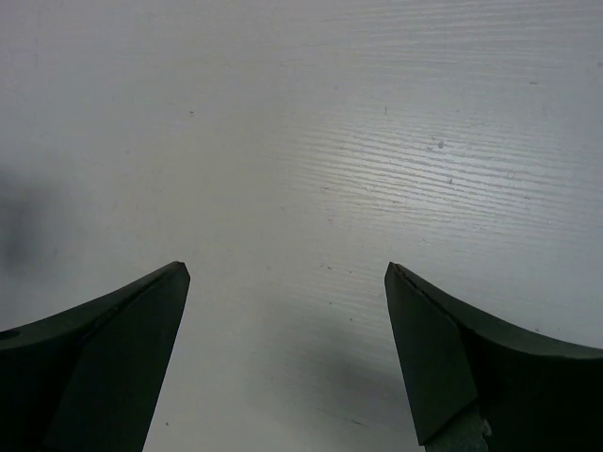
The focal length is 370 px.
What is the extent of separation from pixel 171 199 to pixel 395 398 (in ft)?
0.709

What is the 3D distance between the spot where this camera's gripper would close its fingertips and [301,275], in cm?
9.9

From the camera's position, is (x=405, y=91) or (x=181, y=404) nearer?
(x=405, y=91)

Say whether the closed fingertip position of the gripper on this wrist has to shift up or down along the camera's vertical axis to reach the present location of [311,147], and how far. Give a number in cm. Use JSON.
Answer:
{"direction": "up", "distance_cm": 7.3}

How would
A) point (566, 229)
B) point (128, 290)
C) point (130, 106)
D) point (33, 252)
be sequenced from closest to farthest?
point (128, 290), point (566, 229), point (130, 106), point (33, 252)

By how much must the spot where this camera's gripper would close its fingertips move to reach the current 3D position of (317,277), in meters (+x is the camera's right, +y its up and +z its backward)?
(0.017, -0.013, -0.093)

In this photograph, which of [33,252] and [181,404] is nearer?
[181,404]

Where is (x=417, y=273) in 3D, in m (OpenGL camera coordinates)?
(0.069, -0.025, -0.219)

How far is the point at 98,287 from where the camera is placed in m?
0.317

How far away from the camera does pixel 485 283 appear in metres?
0.206

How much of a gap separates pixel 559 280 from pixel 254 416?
20.7 cm

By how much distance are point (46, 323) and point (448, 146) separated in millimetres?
209

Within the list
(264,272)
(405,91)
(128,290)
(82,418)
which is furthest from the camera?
(264,272)

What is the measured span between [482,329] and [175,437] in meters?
0.275

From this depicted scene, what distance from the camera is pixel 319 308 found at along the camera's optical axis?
0.241 meters

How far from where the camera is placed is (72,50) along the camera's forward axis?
1.137ft

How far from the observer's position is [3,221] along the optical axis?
1.223 feet

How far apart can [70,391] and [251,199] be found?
0.651 ft

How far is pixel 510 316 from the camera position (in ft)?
0.656

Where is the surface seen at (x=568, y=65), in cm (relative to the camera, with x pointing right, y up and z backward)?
(14.3, 8.9, -19.6)

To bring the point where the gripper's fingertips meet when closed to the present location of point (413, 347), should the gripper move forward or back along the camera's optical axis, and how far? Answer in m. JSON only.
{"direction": "back", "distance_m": 0.033}

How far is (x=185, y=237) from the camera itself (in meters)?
0.285

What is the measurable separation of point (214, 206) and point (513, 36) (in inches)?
8.58

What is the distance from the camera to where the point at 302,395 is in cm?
24.3

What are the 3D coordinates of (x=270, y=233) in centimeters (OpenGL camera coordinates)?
(-2.2, -0.1, -25.7)

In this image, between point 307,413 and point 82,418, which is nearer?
point 82,418

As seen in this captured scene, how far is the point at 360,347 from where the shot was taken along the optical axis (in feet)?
0.755
